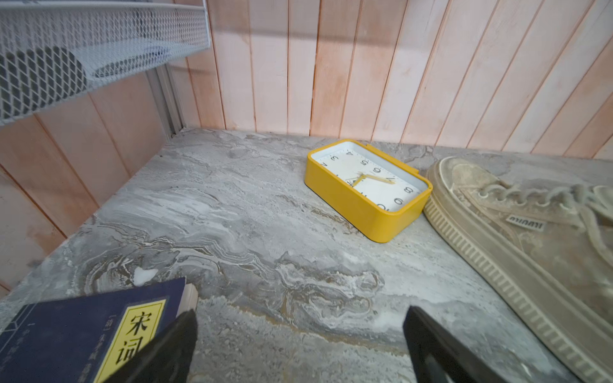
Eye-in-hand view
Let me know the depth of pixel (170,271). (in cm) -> 20.6 cm.
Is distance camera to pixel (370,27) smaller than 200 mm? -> No.
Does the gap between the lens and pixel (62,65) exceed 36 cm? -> No.
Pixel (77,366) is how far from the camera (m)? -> 0.137 m.
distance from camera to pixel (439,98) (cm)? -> 41.3 cm.
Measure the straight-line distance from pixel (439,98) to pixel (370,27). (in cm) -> 18.4 cm.
